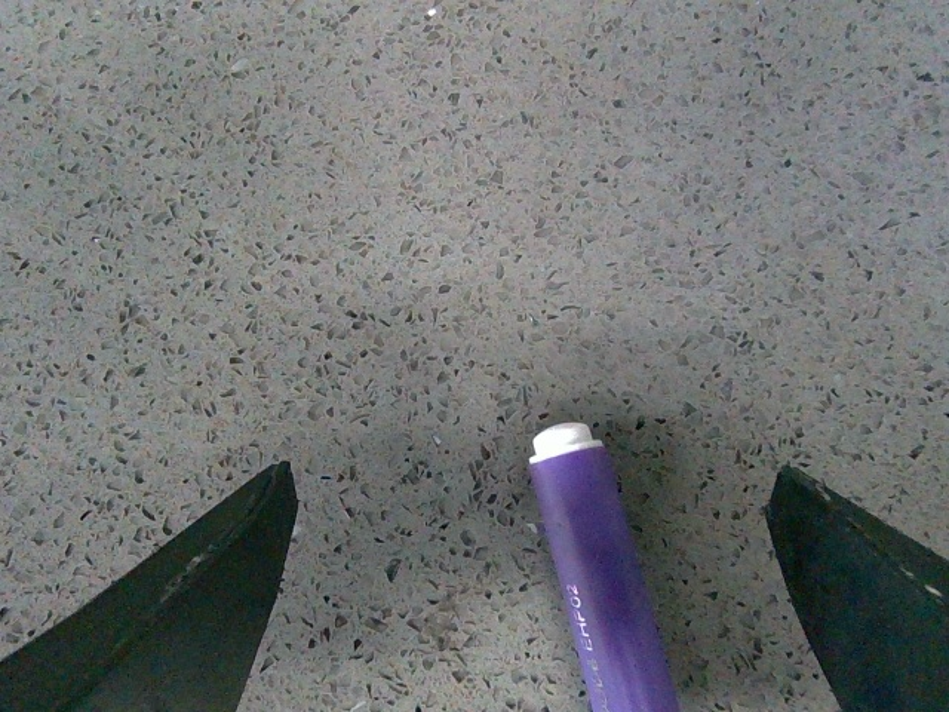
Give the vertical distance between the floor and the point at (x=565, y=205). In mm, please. 0 millimeters
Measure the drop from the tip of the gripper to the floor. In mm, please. 22 millimeters
